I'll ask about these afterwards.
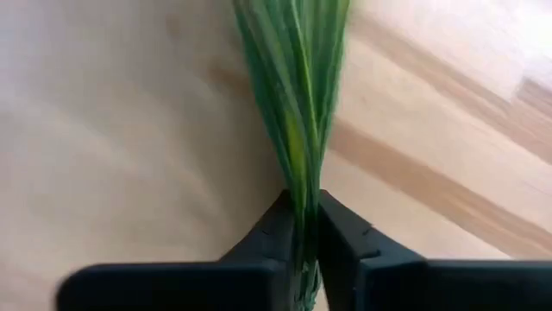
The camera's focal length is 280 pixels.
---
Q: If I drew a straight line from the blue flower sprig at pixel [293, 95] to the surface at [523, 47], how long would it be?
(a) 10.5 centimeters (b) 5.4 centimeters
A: a
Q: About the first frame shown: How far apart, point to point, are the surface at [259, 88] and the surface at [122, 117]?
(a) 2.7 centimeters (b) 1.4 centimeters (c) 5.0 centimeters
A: c
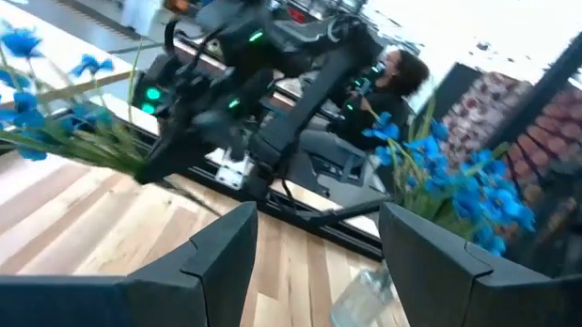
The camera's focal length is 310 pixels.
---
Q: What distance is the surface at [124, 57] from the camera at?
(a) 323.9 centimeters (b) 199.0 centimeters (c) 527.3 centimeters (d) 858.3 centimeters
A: a
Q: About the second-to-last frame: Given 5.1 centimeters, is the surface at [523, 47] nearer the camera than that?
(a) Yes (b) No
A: b
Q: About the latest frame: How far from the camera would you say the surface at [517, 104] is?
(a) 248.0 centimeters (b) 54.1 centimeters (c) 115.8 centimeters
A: b
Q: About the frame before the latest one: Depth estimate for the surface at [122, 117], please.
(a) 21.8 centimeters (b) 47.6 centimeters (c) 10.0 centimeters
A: c
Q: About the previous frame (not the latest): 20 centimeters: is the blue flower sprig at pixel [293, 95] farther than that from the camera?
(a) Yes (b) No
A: b
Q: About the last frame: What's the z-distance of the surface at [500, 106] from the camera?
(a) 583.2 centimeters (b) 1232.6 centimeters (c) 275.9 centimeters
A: c
